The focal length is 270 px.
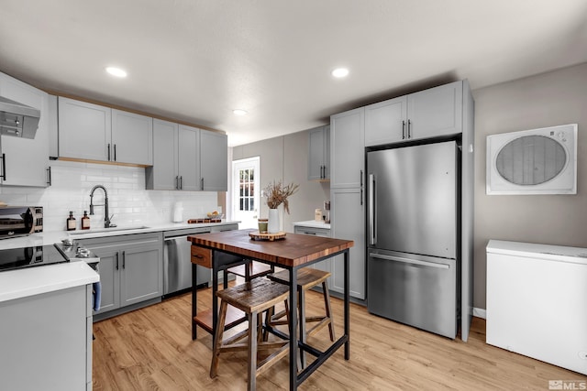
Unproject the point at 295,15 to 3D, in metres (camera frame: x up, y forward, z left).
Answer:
(1.14, 1.71, -0.01)

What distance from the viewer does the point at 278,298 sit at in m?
1.80

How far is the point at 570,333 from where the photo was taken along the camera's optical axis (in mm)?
2008

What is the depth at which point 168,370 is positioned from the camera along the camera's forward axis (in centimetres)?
203

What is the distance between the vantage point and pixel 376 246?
290 cm

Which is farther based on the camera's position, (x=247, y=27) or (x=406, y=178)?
(x=406, y=178)

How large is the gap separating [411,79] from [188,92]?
2.30 meters

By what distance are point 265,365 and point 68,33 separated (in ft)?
8.57

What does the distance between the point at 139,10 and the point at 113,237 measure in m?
2.22

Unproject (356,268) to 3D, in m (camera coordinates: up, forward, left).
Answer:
(-0.86, 3.18, -0.74)

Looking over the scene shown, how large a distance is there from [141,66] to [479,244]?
3.71 m

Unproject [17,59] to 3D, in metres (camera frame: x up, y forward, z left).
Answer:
(1.12, 2.23, 2.27)

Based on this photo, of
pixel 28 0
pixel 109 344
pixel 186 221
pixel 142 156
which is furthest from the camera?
pixel 186 221

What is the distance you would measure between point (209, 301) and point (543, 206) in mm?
3670

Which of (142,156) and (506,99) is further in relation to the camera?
(142,156)

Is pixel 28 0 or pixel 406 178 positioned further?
pixel 406 178

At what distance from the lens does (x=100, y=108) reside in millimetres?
3082

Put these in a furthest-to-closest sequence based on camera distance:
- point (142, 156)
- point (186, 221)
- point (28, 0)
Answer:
1. point (186, 221)
2. point (142, 156)
3. point (28, 0)

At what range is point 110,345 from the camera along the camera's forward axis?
2.36 metres

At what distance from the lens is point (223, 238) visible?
222cm

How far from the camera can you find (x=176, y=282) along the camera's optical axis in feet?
11.2

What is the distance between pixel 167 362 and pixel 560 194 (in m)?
3.65

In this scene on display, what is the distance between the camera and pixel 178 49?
211 cm
